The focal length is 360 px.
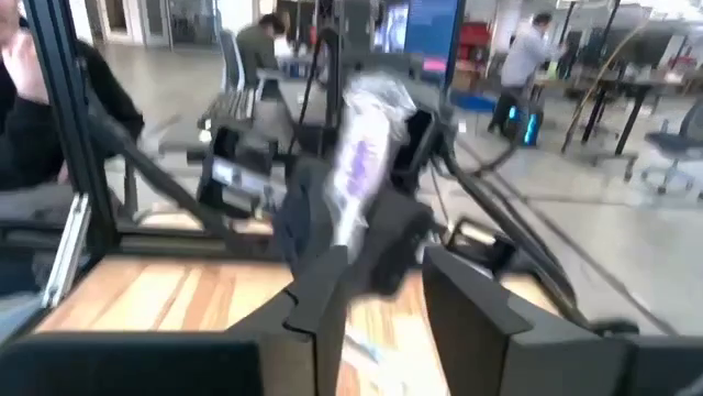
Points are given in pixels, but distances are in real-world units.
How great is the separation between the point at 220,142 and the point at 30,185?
98.3cm

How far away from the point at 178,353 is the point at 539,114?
5.26 meters

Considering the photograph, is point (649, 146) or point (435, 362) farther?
point (649, 146)

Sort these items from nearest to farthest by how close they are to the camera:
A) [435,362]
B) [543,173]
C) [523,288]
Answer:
[435,362] < [523,288] < [543,173]

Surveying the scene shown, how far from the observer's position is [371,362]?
437mm

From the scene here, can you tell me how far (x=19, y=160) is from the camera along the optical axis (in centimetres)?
83.9

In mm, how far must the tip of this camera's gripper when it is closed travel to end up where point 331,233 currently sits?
49

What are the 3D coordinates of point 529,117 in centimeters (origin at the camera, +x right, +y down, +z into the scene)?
(231.8, -106.3, 461.3)

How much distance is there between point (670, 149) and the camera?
358.4 centimetres

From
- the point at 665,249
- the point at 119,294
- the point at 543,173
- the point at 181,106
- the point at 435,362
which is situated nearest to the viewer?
the point at 435,362

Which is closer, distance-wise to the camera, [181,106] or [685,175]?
[181,106]

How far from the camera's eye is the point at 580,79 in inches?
170.23

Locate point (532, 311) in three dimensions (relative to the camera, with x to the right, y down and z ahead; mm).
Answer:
(33, 21, 66)

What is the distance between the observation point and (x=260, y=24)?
10.338ft

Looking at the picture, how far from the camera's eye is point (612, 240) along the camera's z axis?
2.66m

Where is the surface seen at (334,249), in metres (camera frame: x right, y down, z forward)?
(-0.005, 0.014, 0.102)

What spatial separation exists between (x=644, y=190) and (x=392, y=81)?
4593mm

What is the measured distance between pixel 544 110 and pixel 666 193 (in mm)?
1695

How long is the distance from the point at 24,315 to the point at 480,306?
59.5 cm

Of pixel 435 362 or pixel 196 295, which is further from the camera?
pixel 196 295

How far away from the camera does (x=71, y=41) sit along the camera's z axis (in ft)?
1.43

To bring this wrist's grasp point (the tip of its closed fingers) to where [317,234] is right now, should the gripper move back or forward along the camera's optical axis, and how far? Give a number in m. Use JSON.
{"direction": "forward", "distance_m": 0.047}

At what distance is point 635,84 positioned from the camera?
3971mm

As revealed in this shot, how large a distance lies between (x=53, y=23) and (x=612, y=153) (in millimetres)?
5397

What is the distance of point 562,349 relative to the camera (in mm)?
46

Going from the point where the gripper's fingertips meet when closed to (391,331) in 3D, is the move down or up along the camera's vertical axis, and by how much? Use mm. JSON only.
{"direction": "down", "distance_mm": 162}

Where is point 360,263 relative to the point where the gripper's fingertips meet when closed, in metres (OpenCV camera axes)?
(-0.007, 0.008, 0.039)
